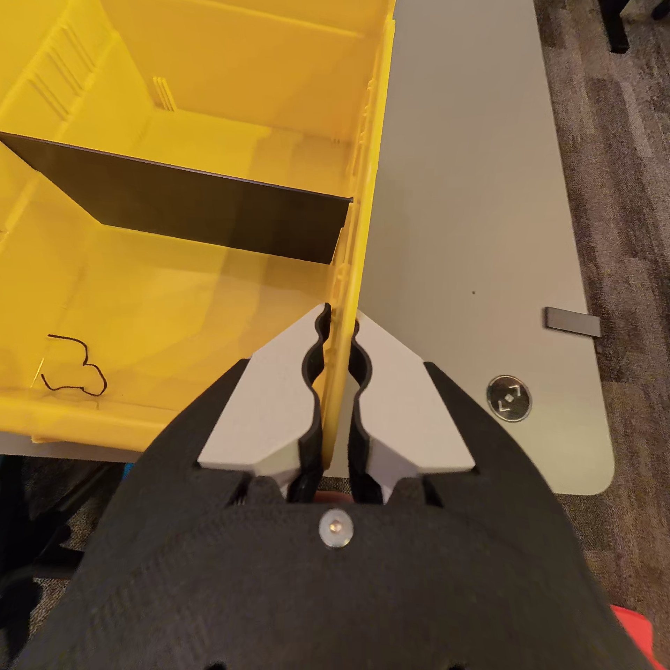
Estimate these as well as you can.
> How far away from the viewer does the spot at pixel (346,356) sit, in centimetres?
The spot at pixel (346,356) is at a depth of 11.3 cm.
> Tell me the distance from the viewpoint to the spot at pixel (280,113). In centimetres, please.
From the lens, the spot at pixel (280,113) is about 24.6 cm away.
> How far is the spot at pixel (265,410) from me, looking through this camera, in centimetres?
As far as I can tell, the spot at pixel (265,410) is 7.7 cm from the camera.
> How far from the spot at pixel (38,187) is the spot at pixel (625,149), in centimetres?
Between the spot at pixel (625,149) and the spot at pixel (38,187), the distance is 198.6 cm.
